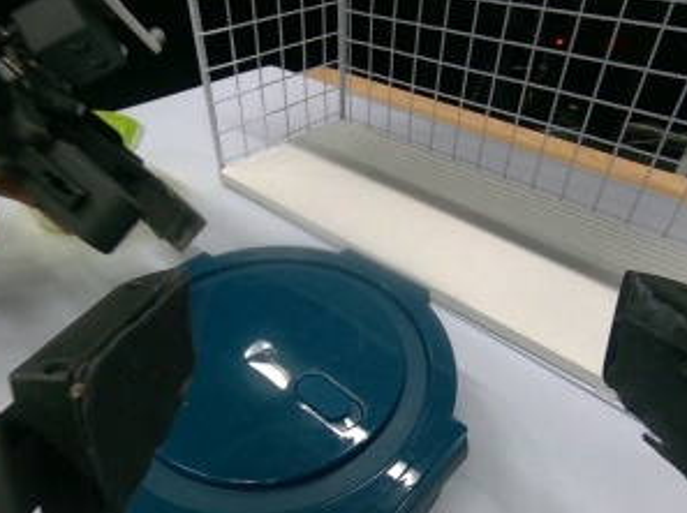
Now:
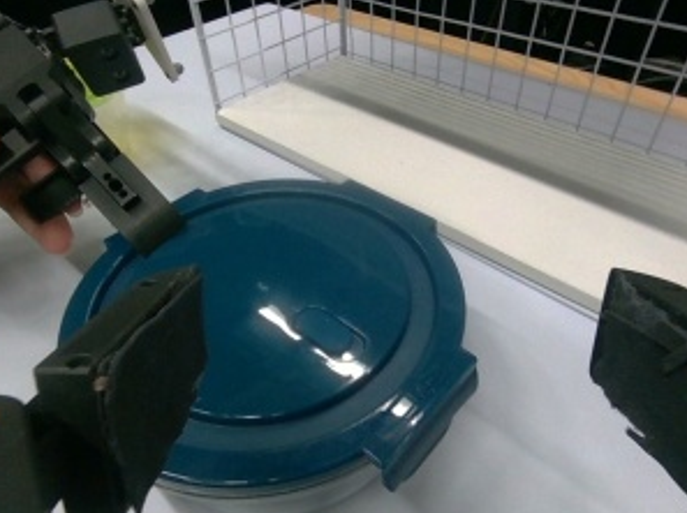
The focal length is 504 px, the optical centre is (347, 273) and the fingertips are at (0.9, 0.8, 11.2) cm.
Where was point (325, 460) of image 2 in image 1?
out of view
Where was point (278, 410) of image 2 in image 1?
[276, 475]
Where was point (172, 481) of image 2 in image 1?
out of view
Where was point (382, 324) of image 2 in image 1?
[379, 391]
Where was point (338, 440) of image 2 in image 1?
[335, 507]
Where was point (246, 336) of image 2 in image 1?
[247, 398]
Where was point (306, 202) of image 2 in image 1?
[307, 269]
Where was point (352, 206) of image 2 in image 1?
[351, 275]
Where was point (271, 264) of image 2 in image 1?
[275, 330]
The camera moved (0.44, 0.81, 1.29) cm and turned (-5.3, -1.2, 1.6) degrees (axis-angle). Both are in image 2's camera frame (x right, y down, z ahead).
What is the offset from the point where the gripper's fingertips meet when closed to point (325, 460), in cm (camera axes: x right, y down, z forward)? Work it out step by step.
Same point in image 1: out of view, so can't triangulate
Depth by eye ≈ 14.2 cm
Right of the camera = (x - centre x) · depth / focal length = (325 - 347) · 14.2 / 504 = -0.6 cm
Down from the camera = (y - centre y) · depth / focal length = (460 - 273) · 14.2 / 504 = 5.3 cm
From the fingertips = (right, down, depth) - fingertips = (-0.6, 5.3, 14.2) - (0.9, 0.8, 11.2) = (-1.5, 4.5, 3.0) cm
Would closing now pinch that exact spot? no
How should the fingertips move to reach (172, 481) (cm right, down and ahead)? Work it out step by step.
Same point in image 1: out of view, so can't triangulate
Depth by eye ≈ 14.1 cm
Right of the camera = (x - centre x) · depth / focal length = (172 - 347) · 14.1 / 504 = -4.9 cm
Down from the camera = (y - centre y) · depth / focal length = (481 - 273) · 14.1 / 504 = 5.8 cm
From the fingertips = (right, down, depth) - fingertips = (-4.9, 5.8, 14.1) - (0.9, 0.8, 11.2) = (-5.8, 5.0, 2.9) cm
Would closing now pinch that exact spot? no
